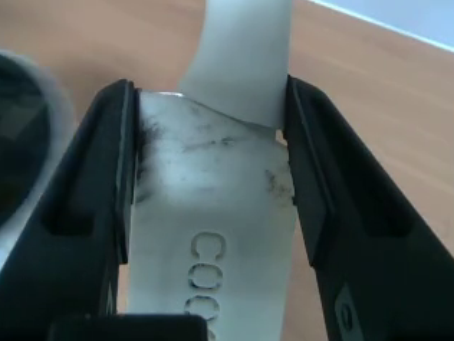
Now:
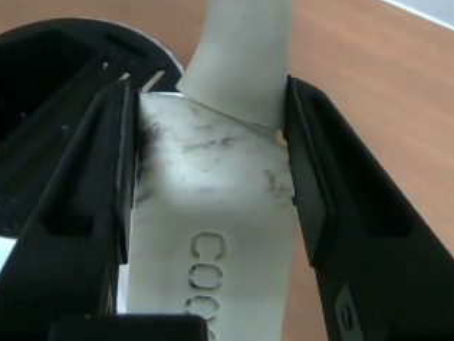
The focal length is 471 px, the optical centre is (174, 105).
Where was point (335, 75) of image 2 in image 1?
hidden
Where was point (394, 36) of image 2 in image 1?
[309, 30]
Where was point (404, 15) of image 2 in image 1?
[317, 8]
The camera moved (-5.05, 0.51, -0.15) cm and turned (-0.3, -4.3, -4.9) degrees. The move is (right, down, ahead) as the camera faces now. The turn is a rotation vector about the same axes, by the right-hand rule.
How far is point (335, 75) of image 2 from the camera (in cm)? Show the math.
Match in image 1: hidden, so can't triangulate
Depth ~ 56.0 cm
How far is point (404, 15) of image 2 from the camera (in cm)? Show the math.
Match in image 1: (317, 8)
Lens distortion: small
With the camera's turn undone = (317, 8) rotated by (0.3, 4.3, 4.9) degrees = (365, 17)
Parallax in x = 365 - 404 = -39 px
Pixels from centre = 365 - 174 = 191 px
Depth = (focal length * move right - pixels from centre * move ahead) / parallax = (471 * (-5.05) - 191 * (-0.15)) / (-39) = (-2378.55 - (-28.65)) / (-39) = -2349.9 / (-39) = 60.3 cm
